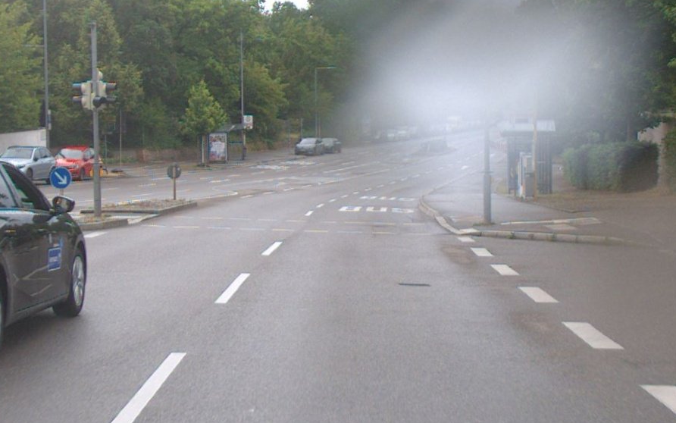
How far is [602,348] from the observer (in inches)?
386

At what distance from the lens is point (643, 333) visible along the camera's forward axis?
421 inches

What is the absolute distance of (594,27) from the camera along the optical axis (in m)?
37.2

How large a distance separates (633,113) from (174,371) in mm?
47020

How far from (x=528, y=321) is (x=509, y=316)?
0.93 feet

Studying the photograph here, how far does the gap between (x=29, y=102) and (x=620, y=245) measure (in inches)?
2185

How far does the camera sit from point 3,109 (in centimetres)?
6661

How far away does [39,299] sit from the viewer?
32.7 ft

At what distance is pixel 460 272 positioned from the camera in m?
16.1

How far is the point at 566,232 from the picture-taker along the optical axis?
22.0 m

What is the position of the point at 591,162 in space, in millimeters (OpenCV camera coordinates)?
(10899, -2003, 52619)

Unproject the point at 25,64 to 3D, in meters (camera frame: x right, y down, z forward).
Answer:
(-16.74, -7.47, 65.20)

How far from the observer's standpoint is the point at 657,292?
13737mm

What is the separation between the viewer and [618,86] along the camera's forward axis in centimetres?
4325

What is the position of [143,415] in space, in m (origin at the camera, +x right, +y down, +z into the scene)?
(-1.15, 1.15, 7.33)
